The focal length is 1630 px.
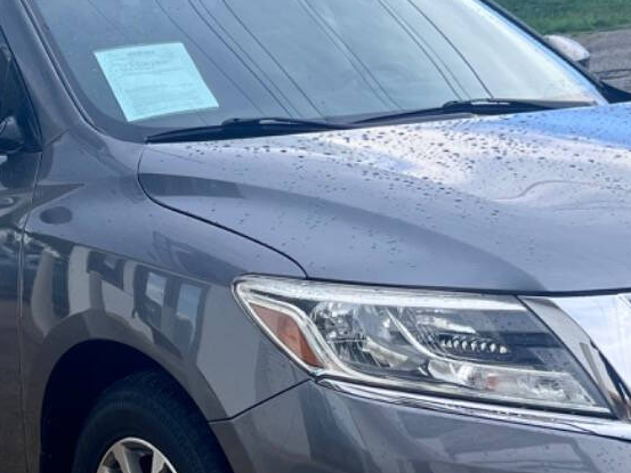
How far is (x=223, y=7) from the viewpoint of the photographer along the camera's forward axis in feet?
14.2

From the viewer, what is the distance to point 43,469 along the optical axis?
3.81 metres

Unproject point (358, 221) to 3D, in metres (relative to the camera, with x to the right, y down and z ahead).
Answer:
(0.09, -0.03, 3.22)

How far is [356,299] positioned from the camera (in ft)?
9.97

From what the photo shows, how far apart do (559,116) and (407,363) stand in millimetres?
1365

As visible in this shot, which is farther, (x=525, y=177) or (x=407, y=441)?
(x=525, y=177)

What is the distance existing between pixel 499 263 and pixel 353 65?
139 cm

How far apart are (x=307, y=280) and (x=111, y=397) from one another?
0.64 meters

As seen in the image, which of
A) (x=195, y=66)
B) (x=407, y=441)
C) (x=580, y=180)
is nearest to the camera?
(x=407, y=441)

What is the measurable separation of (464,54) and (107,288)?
1.54m

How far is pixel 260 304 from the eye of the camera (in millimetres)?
3100

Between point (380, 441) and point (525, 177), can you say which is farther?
point (525, 177)

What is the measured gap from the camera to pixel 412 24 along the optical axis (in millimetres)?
4612

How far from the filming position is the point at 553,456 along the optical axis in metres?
2.90

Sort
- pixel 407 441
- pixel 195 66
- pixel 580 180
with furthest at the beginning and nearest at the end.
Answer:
pixel 195 66, pixel 580 180, pixel 407 441

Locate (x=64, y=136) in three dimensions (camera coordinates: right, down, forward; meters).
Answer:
(-0.59, -0.24, 3.84)

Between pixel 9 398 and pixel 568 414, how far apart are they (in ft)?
5.00

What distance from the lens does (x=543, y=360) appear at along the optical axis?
297cm

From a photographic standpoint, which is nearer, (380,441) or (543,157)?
(380,441)

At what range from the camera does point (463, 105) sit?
426cm

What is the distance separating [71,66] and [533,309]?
59.9 inches

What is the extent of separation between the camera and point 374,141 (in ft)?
12.4

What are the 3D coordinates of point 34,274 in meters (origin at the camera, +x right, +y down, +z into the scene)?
(-0.65, 0.09, 3.74)
